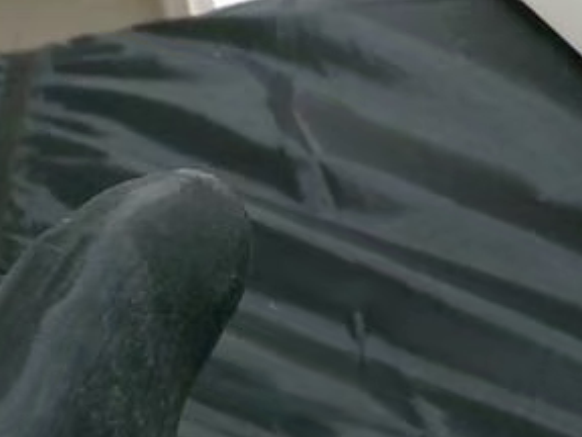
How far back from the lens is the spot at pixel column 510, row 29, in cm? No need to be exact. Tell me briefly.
It's about 47 centimeters away.

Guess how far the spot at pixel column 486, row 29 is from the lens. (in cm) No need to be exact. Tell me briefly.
It's roughly 47 centimeters from the lens.

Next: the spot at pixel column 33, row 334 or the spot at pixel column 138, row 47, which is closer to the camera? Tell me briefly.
It's the spot at pixel column 33, row 334.

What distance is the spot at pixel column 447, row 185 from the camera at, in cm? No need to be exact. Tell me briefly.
It's 34 centimeters away.

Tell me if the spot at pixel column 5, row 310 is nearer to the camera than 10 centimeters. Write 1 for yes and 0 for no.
1

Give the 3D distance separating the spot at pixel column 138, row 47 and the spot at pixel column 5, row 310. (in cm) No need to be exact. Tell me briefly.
It comes to 46 centimeters.

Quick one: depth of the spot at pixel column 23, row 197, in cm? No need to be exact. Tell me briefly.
Roughly 37 centimeters.

